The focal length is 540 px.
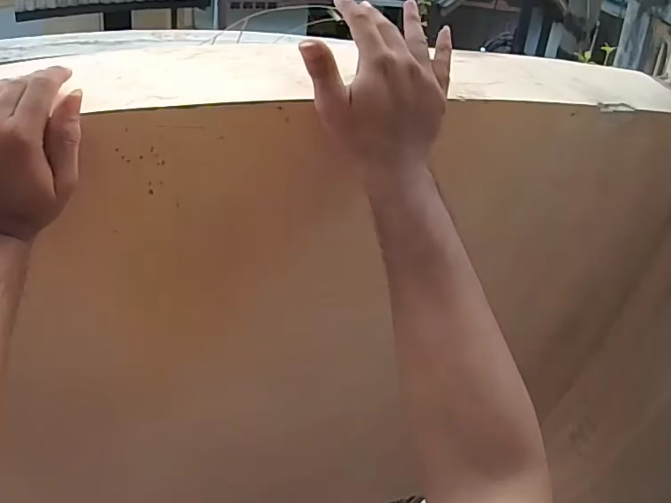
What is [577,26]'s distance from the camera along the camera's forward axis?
357.4 cm

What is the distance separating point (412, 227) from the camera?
396mm

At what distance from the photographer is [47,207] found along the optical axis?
32.5cm

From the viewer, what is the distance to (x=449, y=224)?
1.331 ft

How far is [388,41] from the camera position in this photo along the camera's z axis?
41.4 centimetres

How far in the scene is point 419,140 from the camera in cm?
41.4

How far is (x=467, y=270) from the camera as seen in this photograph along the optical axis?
397mm

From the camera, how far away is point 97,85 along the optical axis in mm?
373

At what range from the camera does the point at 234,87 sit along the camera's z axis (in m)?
0.400
